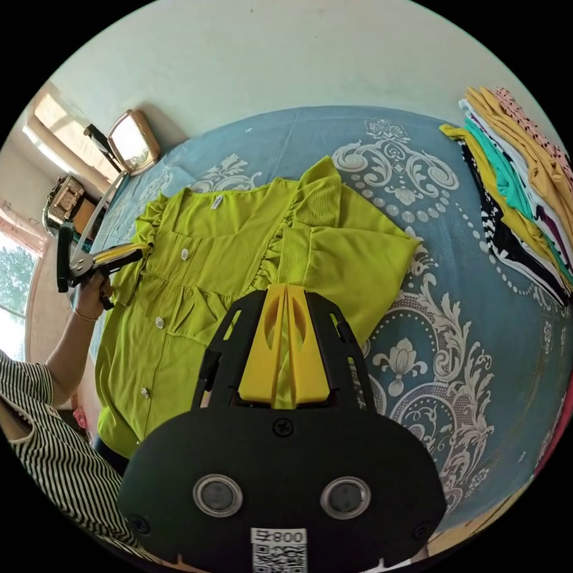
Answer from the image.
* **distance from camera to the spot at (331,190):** 289 mm
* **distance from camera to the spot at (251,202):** 393 mm
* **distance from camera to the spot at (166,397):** 280 mm
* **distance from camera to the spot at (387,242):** 244 mm
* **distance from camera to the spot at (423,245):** 248 mm
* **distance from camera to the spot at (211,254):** 364 mm
